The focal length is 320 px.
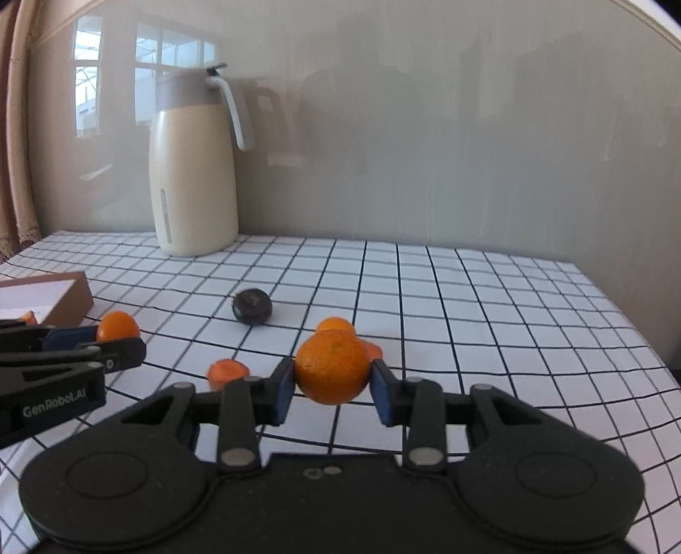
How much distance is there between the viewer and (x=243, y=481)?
49 mm

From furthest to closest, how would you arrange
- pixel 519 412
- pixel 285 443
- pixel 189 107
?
1. pixel 189 107
2. pixel 285 443
3. pixel 519 412

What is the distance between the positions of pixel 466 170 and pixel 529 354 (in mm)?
295

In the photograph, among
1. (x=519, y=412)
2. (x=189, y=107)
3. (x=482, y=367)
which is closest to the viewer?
(x=519, y=412)

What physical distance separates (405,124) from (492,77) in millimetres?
163

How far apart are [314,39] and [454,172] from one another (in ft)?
0.97

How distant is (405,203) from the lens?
0.48 meters

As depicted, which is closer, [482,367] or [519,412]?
[519,412]

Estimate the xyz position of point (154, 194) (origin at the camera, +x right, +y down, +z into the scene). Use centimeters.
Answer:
(-26.9, -12.3, 39.7)

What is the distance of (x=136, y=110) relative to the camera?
0.44 meters

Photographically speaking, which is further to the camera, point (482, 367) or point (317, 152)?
point (317, 152)

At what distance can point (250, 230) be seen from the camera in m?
0.52

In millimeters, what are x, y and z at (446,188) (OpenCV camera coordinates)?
(161, -135, 458)

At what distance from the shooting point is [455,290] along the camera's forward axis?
1.202ft

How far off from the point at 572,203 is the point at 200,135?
58.5cm

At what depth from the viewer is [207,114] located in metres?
0.36

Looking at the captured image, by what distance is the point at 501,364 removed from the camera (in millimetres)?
251

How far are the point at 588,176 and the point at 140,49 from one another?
82.7 centimetres

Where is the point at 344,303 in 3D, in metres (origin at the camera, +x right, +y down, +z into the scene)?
(0.004, 0.028, 0.337)

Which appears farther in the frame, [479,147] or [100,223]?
[100,223]

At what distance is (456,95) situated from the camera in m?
0.39

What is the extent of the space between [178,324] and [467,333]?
0.29 m

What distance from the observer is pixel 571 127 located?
1.231 feet
